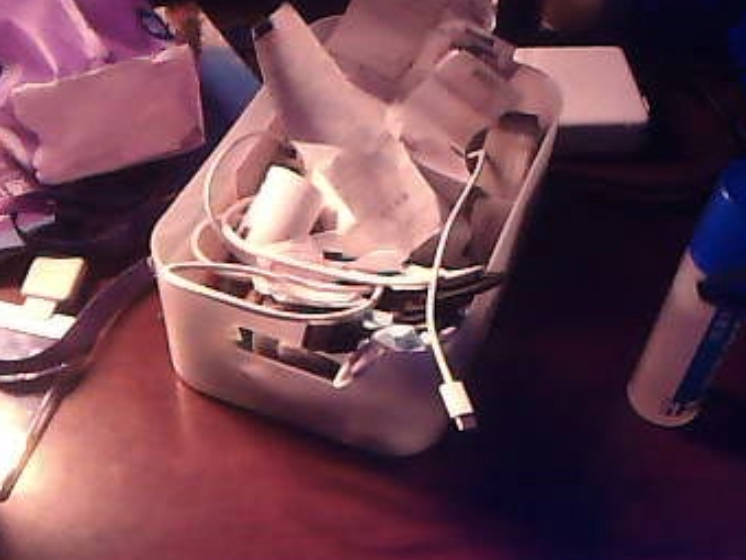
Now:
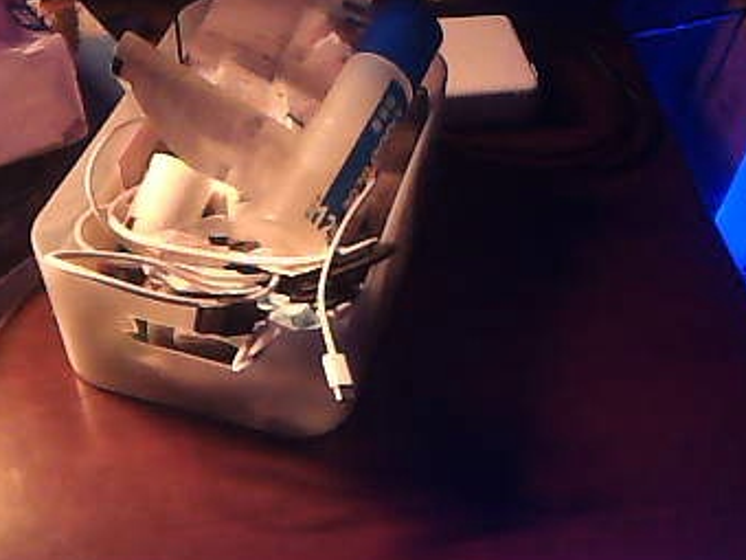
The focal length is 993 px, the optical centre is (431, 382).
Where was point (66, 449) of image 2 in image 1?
[165, 449]
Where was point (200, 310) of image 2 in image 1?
[308, 327]
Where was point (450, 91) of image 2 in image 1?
[563, 120]
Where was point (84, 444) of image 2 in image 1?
[182, 446]
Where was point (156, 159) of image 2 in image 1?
[272, 171]
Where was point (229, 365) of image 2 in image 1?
[330, 381]
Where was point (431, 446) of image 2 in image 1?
[520, 476]
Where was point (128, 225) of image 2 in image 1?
[241, 234]
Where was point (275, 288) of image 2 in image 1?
[377, 303]
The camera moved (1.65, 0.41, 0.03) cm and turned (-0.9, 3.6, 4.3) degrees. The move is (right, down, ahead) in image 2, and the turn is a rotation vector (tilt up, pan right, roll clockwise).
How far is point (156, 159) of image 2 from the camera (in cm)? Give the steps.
Same point in image 1: (272, 171)
Lens distortion: small
Without the rotation = (272, 171) rotated by (0.9, -3.6, -4.3) degrees = (190, 167)
Parallax in x = 190 - 156 = 34 px
Pixels from centre = 190 - 431 = -241 px
Depth = (focal length * move right - pixels from centre * move ahead) / parallax = (993 * 1.65 - (-241) * 0.03) / 34 = (1638.45 - (-7.23)) / 34 = 1645.68 / 34 = 48.4 cm
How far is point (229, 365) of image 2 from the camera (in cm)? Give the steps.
Same point in image 1: (330, 381)
Lens distortion: small
Without the rotation = (330, 381) rotated by (0.9, -3.6, -4.3) degrees = (266, 375)
Parallax in x = 266 - 229 = 37 px
Pixels from centre = 266 - 431 = -165 px
Depth = (focal length * move right - pixels from centre * move ahead) / parallax = (993 * 1.65 - (-165) * 0.03) / 37 = (1638.45 - (-4.95)) / 37 = 1643.4 / 37 = 44.4 cm
